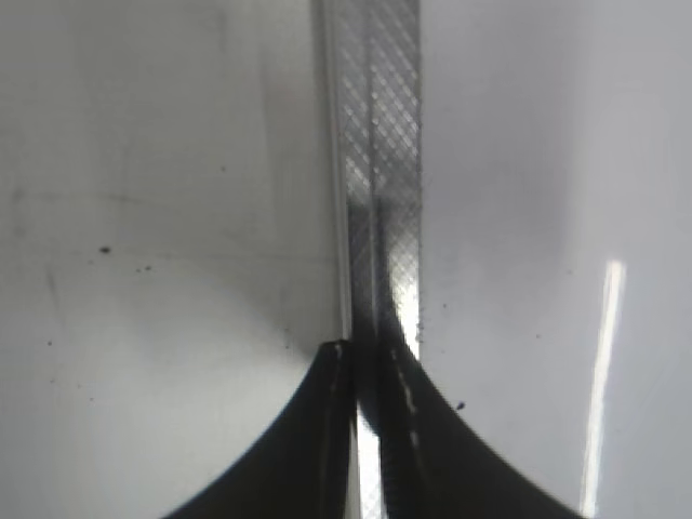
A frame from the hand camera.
Is the spot at 429,458 or is the spot at 146,160 the farther one from the camera?
a. the spot at 146,160
b. the spot at 429,458

a

Has the spot at 287,218 got more than 8.9 centimetres of space between it and the camera?
a. Yes
b. No

a

So how far is the spot at 319,305 from the spot at 546,238?
a. 5.3 centimetres
b. 18.3 centimetres
c. 8.0 centimetres
d. 12.1 centimetres

a

What is the depth value of the spot at 170,218?
a. 22.3 centimetres
b. 11.2 centimetres

b

Under 25 centimetres from the camera, the spot at 546,238?
a. Yes
b. No

a

How far is the spot at 146,160 to the spot at 429,458?
a. 7.7 centimetres
b. 14.2 centimetres

a

